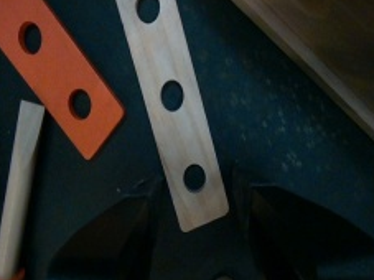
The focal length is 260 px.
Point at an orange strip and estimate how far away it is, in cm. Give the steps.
Location: (40, 50)
Endpoints: (13, 64), (61, 28)
Size in pixels = sqrt((61 - 13)**2 + (64 - 28)**2) = 60 px
True size ~ 3.0 cm
Distance from the camera = focal length * true size / size in pixels = 260 * 3.0 / 60 = 13.0 cm
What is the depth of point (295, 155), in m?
0.141
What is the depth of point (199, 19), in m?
0.134
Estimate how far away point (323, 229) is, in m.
0.080
